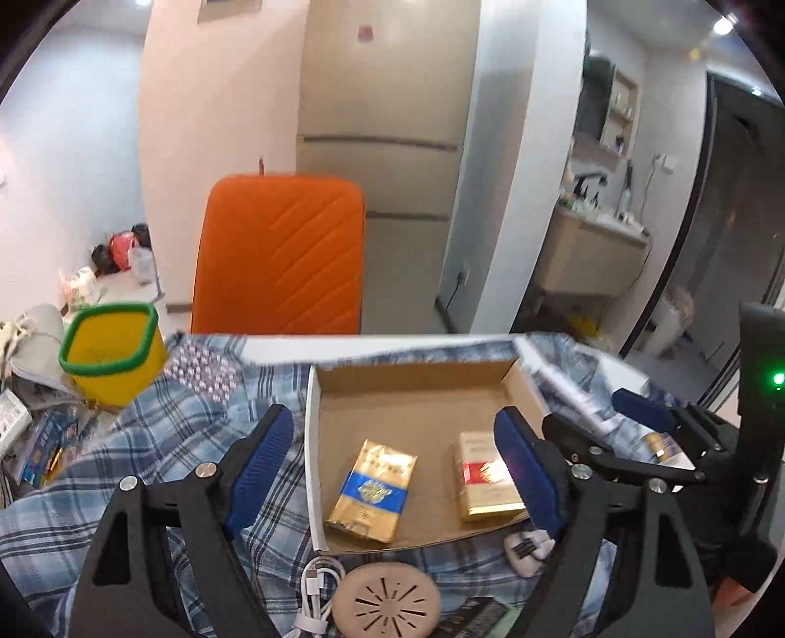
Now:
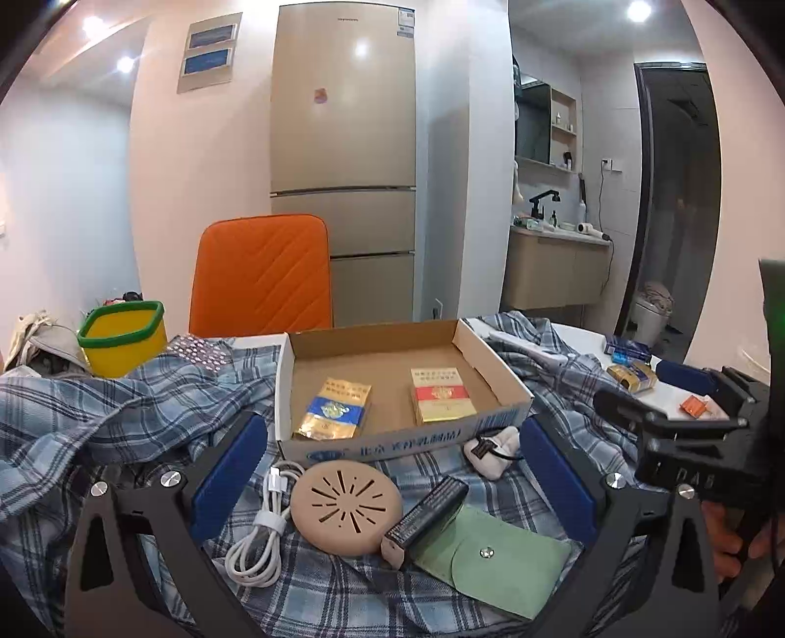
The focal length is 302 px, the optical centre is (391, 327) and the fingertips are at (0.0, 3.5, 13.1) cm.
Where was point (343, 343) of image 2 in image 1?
[379, 379]
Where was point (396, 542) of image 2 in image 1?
out of view
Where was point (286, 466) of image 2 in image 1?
[323, 563]
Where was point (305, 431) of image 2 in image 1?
[342, 522]
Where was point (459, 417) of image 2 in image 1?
[507, 509]
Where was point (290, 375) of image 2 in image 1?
[317, 422]
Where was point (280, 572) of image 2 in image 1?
out of view
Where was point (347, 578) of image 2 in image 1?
out of view
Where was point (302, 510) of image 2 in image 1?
[347, 620]
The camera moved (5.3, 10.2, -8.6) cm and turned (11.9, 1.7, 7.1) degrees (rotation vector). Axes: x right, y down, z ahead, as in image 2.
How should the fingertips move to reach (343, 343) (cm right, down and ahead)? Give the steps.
Same point in image 1: (379, 379)
Lens distortion: small
Corrected for the turn = (379, 379) rotated by (-11.9, -1.7, -7.1) degrees = (380, 449)
Parallax in y = 449 - 343 = 106 px
Pixels from centre = 449 - 327 = 122 px
Depth = (focal length · move down - pixels from centre · move ahead) / parallax = (302 · 10.2 - 122 · (-8.6)) / 106 = (3080.4 - (-1049.2)) / 106 = 4129.6 / 106 = 39.0 cm
Right of the camera = (x - centre x) · depth / focal length = (343 - 391) · 39.0 / 302 = -6.2 cm
Down from the camera = (y - centre y) · depth / focal length = (343 - 327) · 39.0 / 302 = 2.1 cm
Offset = (right, down, depth) - fingertips = (-6.2, 2.1, 39.0) - (0.0, 3.5, 13.1) = (-6.2, -1.4, 25.9) cm
Between the fingers? no
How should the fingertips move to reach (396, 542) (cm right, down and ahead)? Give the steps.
Same point in image 1: out of view, so can't triangulate
Depth by eye ≈ 13.7 cm
Right of the camera ≈ 0.3 cm
Down from the camera ≈ 11.9 cm
Offset = (right, down, depth) - fingertips = (0.3, 11.9, 13.7) - (0.0, 3.5, 13.1) = (0.3, 8.4, 0.6) cm
Between the fingers? no
